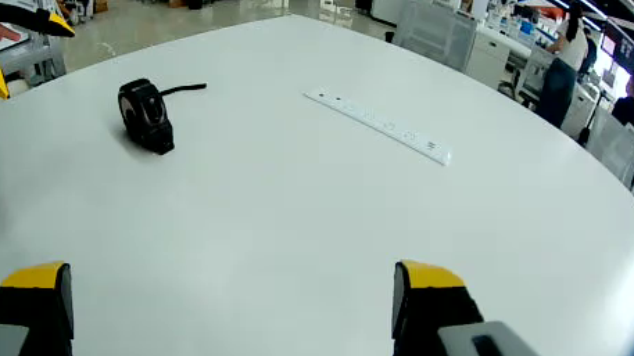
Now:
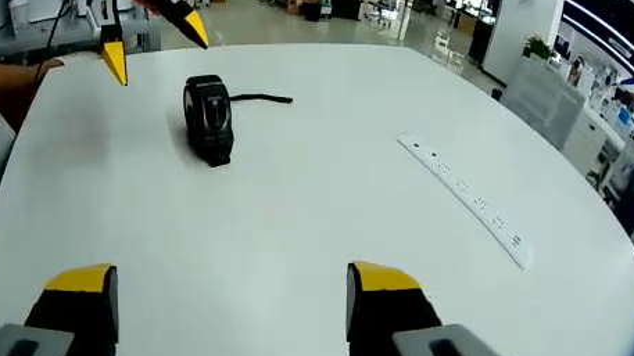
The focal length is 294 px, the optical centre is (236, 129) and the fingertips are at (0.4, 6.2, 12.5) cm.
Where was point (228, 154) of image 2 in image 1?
[171, 140]
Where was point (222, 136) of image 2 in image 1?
[163, 127]
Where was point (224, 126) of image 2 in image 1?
[162, 119]
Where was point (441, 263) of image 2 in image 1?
[377, 189]
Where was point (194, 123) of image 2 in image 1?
[137, 123]
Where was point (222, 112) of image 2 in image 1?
[159, 107]
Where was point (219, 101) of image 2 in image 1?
[155, 98]
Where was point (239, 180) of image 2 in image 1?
[186, 160]
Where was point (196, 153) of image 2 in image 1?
[143, 147]
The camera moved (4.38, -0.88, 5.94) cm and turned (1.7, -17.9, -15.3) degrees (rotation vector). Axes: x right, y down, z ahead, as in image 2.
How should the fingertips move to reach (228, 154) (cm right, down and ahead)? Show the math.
Same point in image 1: (171, 140)
Lens distortion: small
Without the rotation = (171, 140) rotated by (-1.7, 17.9, 15.3) degrees = (261, 143)
Parallax in x = 261 − 228 = 33 px
Pixels from centre = 261 − 236 = 25 px
Depth = (focal length × move right − pixels from centre × move ahead) / parallax = (294 × 4.38 − 25 × 5.94) / 33 = (1287.72 − 148.5) / 33 = 1139.22 / 33 = 34.5 cm
Right of the camera = (x − centre x) × depth / focal length = (228 − 236) × 34.5 / 294 = -0.9 cm
Down from the camera = (y − centre y) × depth / focal length = (154 − 129) × 34.5 / 294 = 2.9 cm
Offset = (right, down, depth) − fingertips = (-0.9, 2.9, 34.5) − (0.4, 6.2, 12.5) = (-1.3, -3.3, 22.0) cm
Between the fingers? no
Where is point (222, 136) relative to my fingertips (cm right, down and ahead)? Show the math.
Same point in image 1: (163, 127)
Lens distortion: small
Without the rotation = (163, 127) rotated by (-1.7, 17.9, 15.3) degrees = (257, 129)
Parallax in x = 257 − 222 = 35 px
Pixels from centre = 257 − 236 = 21 px
Depth = (focal length × move right − pixels from centre × move ahead) / parallax = (294 × 4.38 − 21 × 5.94) / 35 = (1287.72 − 124.74) / 35 = 1162.98 / 35 = 33.2 cm
Right of the camera = (x − centre x) × depth / focal length = (222 − 236) × 33.2 / 294 = -1.6 cm
Down from the camera = (y − centre y) × depth / focal length = (136 − 129) × 33.2 / 294 = 0.8 cm
Offset = (right, down, depth) − fingertips = (-1.6, 0.8, 33.2) − (0.4, 6.2, 12.5) = (-2.0, -5.4, 20.7) cm
Between the fingers? no
